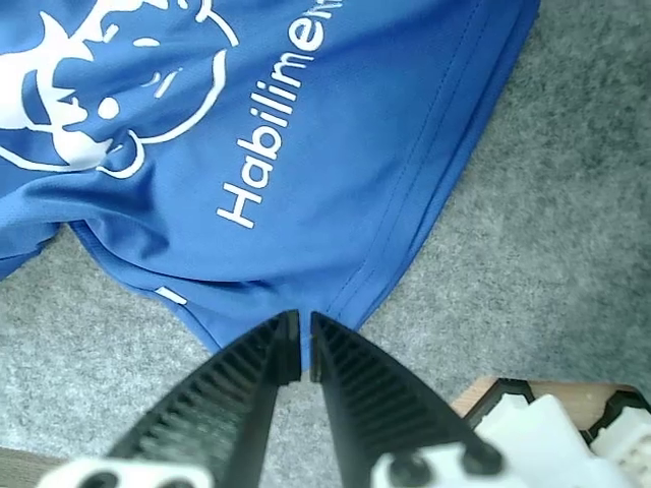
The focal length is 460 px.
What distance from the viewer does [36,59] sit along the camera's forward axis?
20.5 cm

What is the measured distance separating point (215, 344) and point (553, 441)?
0.17 metres

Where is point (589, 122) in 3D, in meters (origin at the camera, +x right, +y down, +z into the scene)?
(0.112, -0.052, 0.195)

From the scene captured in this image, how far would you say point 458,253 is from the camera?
216 millimetres

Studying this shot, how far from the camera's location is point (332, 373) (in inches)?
4.33

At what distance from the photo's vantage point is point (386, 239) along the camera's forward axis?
0.716 feet

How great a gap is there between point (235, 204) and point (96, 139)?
0.07 m

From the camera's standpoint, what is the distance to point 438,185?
207mm

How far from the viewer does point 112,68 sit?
0.21 m

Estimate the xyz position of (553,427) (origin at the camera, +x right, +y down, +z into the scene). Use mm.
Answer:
(97, 77, 194)

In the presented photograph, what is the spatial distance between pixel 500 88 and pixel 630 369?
0.14m

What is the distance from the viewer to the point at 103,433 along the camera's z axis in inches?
10.80

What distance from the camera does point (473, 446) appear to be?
0.08 meters

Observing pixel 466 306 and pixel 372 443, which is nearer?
pixel 372 443

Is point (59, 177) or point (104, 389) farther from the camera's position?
point (104, 389)

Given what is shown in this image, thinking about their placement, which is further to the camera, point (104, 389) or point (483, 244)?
point (104, 389)

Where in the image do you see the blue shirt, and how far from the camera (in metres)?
(306, 154), 0.214 metres
